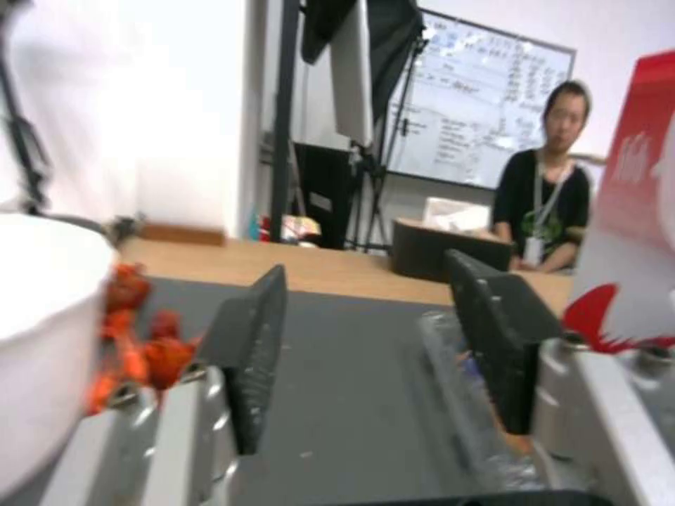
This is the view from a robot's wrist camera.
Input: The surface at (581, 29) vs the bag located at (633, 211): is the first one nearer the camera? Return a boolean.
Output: False
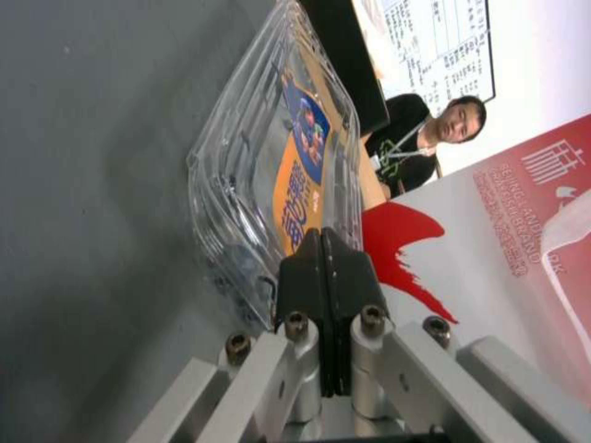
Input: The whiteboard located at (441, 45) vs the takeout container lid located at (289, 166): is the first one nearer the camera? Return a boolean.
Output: False
